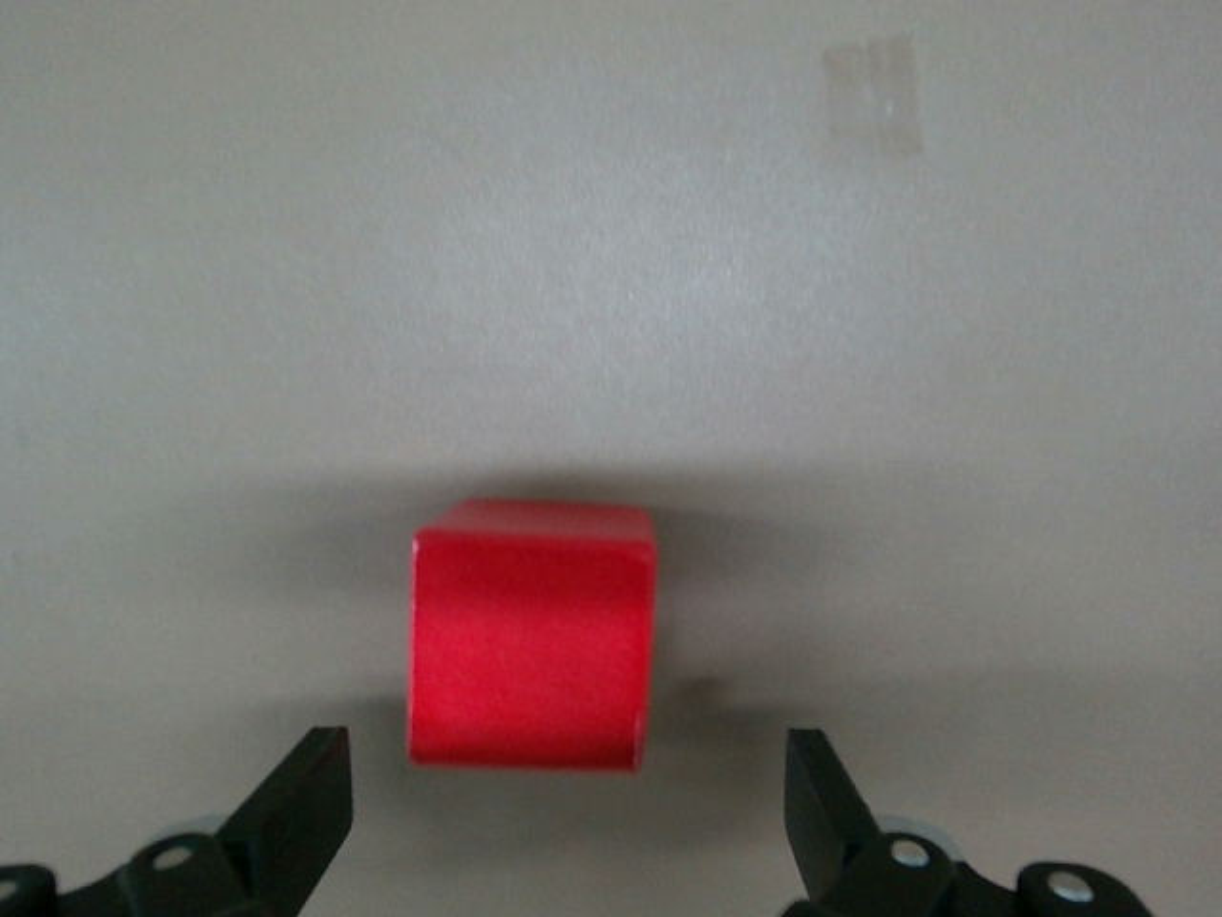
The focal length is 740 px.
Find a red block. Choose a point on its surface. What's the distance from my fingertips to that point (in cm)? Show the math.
Where the fingertips would meet: pixel (570, 746), depth ≈ 16.4 cm
Red block: pixel (531, 593), depth ≈ 14.6 cm
Forward = object depth - fingertip depth = 14.6 - 16.4 = -1.8 cm
Right of the fingertips ≈ -0.6 cm
Down from the fingertips ≈ -3.7 cm
Total distance = √(forward² + right² + down²) = √((-1.8)² + (-0.6)² + (-3.7)²) = 4.2 cm
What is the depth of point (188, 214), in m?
0.182
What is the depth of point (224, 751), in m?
0.196
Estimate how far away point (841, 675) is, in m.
0.197
